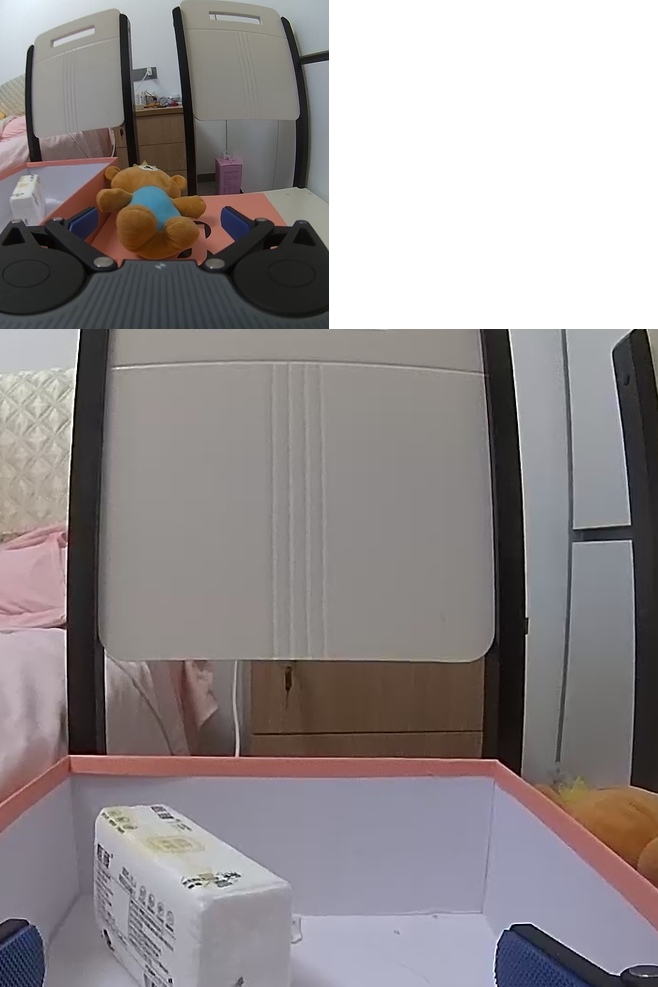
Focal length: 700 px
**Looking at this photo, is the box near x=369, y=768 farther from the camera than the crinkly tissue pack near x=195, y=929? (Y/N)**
Y

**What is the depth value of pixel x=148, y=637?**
approx. 50.2 cm

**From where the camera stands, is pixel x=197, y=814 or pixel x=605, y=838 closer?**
pixel x=605, y=838

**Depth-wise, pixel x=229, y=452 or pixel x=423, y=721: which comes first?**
pixel x=229, y=452

